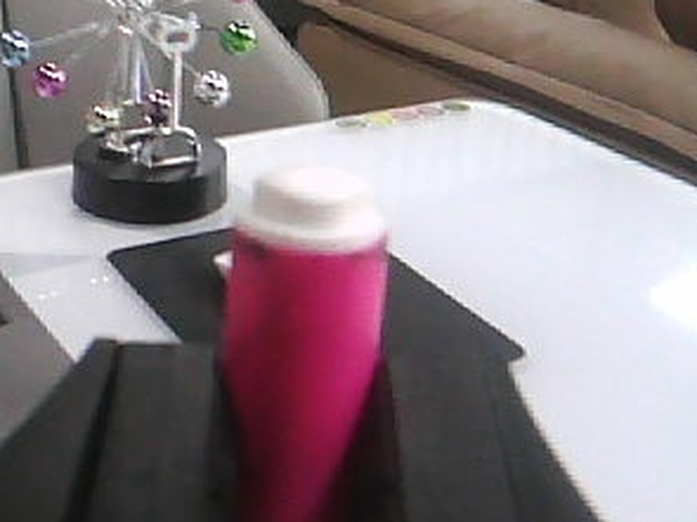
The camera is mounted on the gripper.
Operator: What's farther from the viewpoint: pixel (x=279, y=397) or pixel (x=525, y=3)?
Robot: pixel (x=525, y=3)
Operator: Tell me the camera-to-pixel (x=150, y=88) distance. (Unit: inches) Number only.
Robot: 30.2
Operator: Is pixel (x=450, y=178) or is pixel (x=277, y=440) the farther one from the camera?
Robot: pixel (x=450, y=178)
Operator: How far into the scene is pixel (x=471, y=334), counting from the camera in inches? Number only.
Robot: 25.6
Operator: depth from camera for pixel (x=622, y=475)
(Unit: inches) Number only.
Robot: 21.7
